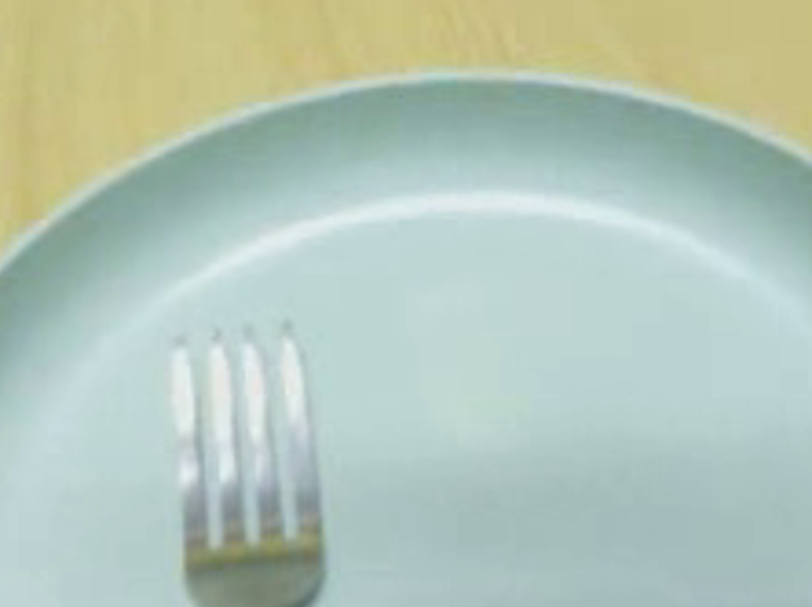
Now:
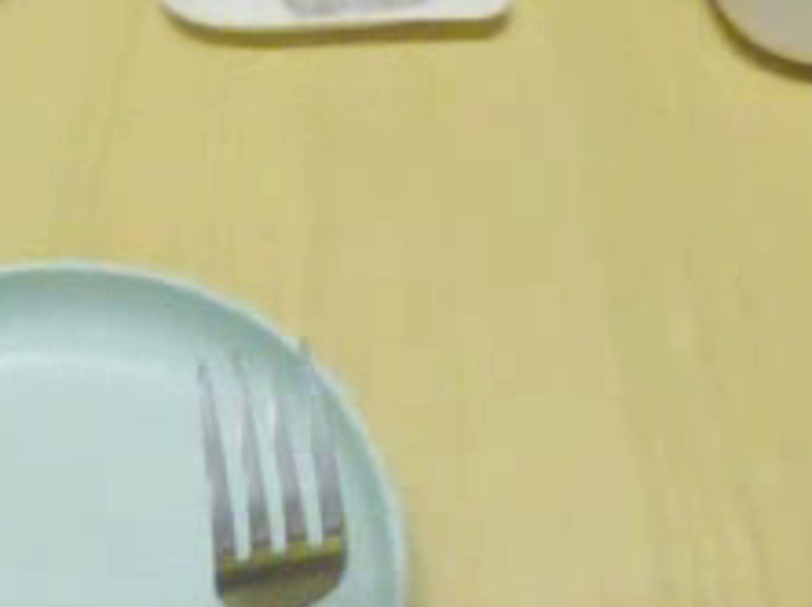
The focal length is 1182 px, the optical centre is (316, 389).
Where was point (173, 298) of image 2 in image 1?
[574, 105]
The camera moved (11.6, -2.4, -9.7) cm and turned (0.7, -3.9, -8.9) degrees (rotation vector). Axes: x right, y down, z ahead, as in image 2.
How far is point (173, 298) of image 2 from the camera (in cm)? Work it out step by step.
Match in image 1: (574, 105)
Lens distortion: too large to triangulate
Depth by eye ≈ 32.1 cm
